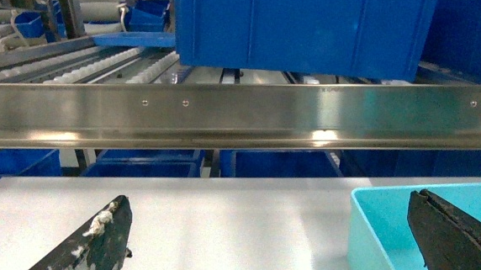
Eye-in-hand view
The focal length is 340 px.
Question: The bin seen at (379, 257) is how far from the camera in inches?
Answer: 12.3 in

Question: in the cam frame, jaws up or down toward the bin seen at (379, 257)
Answer: Down

Question: What's the lateral misalignment of the bin seen at (379, 257) relative to the jaws in inches?
Answer: Right 4.6 in

